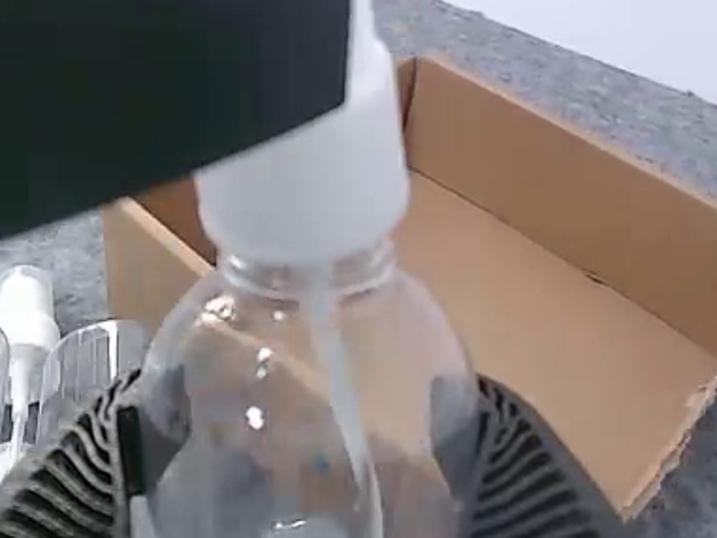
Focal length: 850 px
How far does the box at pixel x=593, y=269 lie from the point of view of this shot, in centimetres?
32.5 centimetres
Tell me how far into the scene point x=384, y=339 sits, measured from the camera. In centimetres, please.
9.8 centimetres
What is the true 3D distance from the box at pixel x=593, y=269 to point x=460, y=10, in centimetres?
20.9 centimetres
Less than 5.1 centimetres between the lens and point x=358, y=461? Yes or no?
No
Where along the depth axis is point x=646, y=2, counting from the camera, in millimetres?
427 millimetres
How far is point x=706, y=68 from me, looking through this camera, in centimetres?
42.8 centimetres
